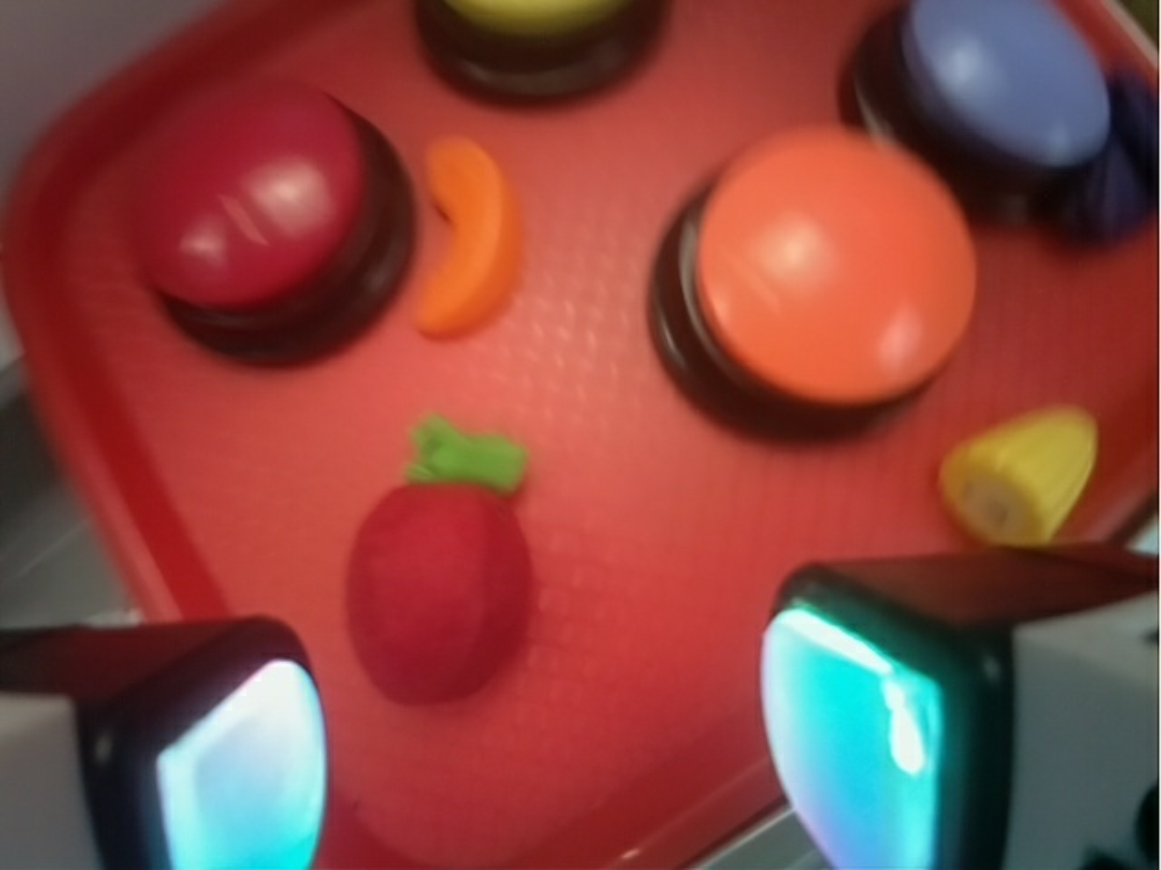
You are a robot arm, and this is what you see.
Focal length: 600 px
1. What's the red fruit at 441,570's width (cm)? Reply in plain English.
The estimated width of the red fruit at 441,570 is 4.3 cm.
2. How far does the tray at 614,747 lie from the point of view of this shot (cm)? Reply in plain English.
The z-distance from the camera to the tray at 614,747 is 16.3 cm.
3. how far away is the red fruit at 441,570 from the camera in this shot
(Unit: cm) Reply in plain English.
Relative to the camera, the red fruit at 441,570 sits at a depth of 13.5 cm.
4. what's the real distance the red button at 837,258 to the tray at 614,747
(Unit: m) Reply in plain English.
Between the red button at 837,258 and the tray at 614,747, the distance is 0.141 m.
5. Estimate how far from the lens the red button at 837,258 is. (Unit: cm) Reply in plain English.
The red button at 837,258 has a depth from the camera of 14.4 cm.
